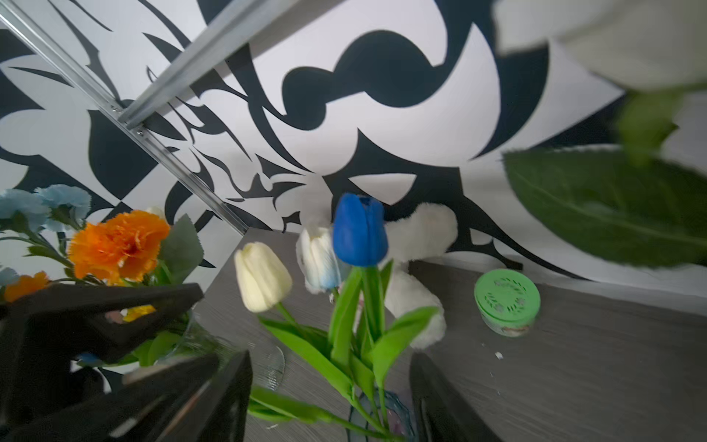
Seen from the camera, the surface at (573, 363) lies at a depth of 28.0cm.
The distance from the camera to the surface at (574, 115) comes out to 20.6cm.
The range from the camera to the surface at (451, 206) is 35.3cm.
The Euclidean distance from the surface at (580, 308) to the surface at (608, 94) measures 24.4cm.
